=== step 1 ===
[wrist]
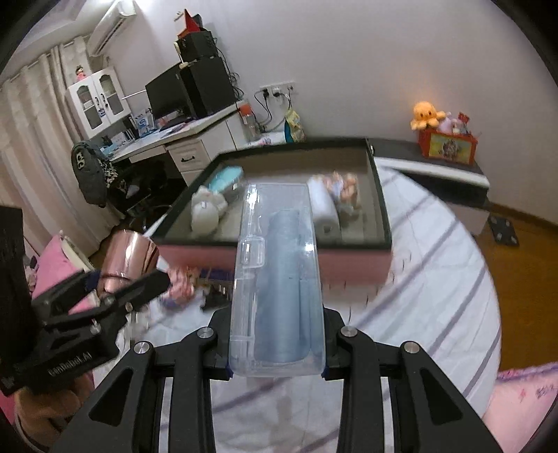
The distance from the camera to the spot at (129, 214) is 211 cm.
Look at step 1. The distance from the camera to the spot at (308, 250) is 9 cm.
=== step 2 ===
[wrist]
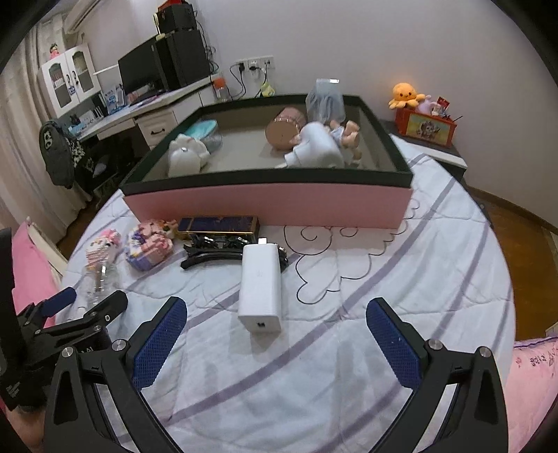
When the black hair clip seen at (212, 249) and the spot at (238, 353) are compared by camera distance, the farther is the black hair clip seen at (212, 249).
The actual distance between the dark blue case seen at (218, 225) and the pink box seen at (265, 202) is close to 5 cm.
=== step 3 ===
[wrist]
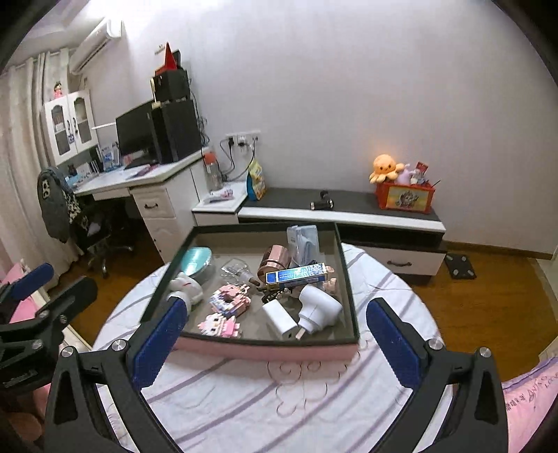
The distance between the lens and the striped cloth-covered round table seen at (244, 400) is 20 cm.
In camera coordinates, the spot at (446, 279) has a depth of 110 cm.
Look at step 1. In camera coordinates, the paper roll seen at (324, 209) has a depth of 22 cm.
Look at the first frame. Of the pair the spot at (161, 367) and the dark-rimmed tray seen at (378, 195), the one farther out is the dark-rimmed tray seen at (378, 195).
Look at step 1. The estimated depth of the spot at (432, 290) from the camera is 17 cm.
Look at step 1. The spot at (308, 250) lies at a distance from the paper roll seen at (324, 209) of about 14 cm.
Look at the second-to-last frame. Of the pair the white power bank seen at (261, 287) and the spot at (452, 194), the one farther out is the spot at (452, 194).
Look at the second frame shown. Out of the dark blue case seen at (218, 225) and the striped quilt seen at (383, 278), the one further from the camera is the dark blue case.
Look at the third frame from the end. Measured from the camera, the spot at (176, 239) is 23 cm away.
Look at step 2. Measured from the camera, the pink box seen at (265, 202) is 18 cm away.
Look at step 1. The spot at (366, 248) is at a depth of 17 cm.
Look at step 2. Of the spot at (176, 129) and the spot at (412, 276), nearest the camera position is the spot at (412, 276).
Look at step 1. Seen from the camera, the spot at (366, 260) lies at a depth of 18 cm.
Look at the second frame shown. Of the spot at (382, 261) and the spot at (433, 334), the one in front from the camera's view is the spot at (433, 334).
